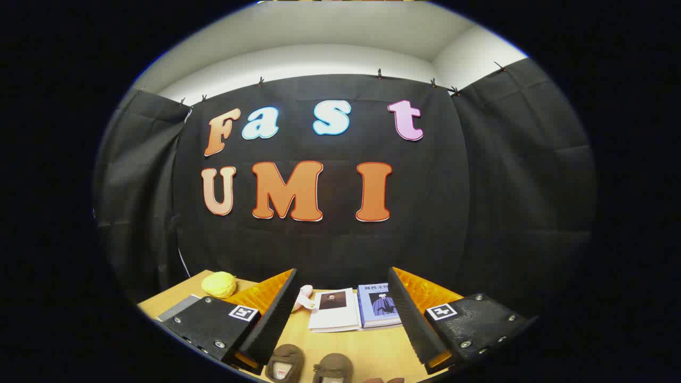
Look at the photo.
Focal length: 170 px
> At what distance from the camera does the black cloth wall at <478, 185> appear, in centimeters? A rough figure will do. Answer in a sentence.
Looking through the camera, the black cloth wall at <478, 185> is about 76 centimeters away.
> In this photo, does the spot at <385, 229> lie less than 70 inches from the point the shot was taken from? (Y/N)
Y
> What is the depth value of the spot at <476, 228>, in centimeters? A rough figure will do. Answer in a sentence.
The range from the camera to the spot at <476, 228> is 73 centimeters.
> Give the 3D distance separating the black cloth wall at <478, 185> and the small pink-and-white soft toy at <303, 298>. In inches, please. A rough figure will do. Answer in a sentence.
The distance separating the black cloth wall at <478, 185> and the small pink-and-white soft toy at <303, 298> is roughly 41 inches.
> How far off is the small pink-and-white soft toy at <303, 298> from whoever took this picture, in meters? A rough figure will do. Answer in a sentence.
From the lens, the small pink-and-white soft toy at <303, 298> is about 0.49 meters away.
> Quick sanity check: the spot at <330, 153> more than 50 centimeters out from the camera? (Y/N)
Y
